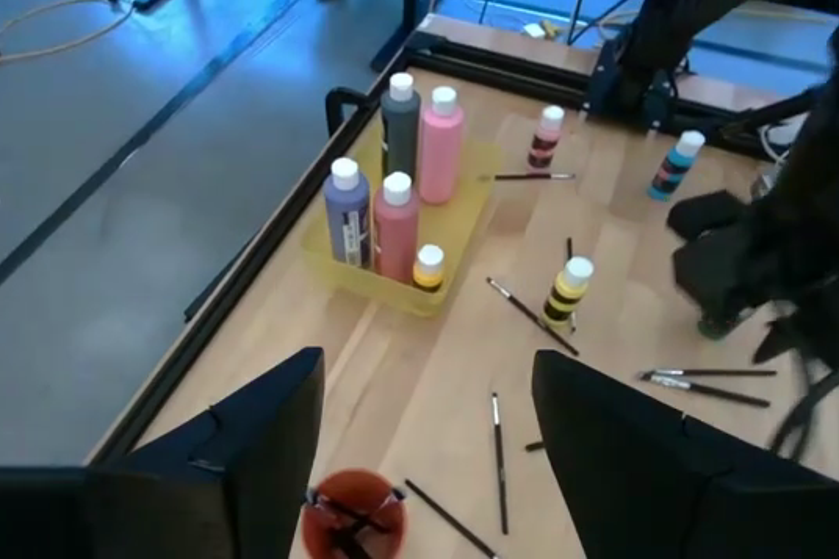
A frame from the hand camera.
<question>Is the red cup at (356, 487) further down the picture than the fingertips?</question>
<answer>Yes.</answer>
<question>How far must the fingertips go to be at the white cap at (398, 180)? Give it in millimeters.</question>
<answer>Distance is 416 millimeters.</answer>
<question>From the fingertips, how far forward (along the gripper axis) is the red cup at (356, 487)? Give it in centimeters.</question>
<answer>Around 23.4 centimeters forward.</answer>
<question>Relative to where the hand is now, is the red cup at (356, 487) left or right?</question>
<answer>Left, judging by the image.</answer>
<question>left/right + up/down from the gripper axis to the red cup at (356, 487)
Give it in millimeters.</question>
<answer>It's 31 millimeters left and 243 millimeters down in the gripper's frame.</answer>
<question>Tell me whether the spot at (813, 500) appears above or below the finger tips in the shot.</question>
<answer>In the shot, the spot at (813, 500) is below the finger tips.</answer>
